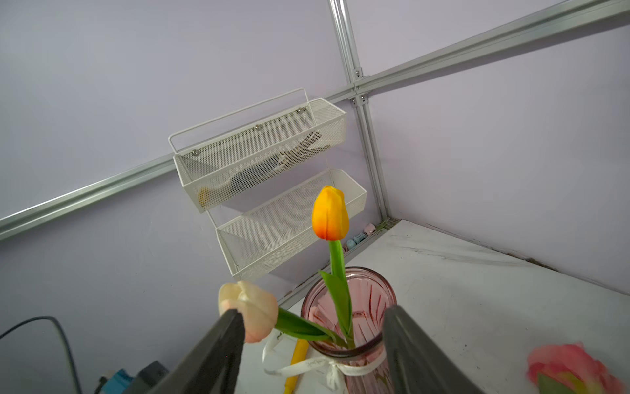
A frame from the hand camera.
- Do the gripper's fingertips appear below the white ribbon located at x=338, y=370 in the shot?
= no
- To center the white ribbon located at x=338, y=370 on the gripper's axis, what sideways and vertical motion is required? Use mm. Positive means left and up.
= -26, -162
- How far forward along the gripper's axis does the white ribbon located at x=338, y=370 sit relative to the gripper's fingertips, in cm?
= 6.3
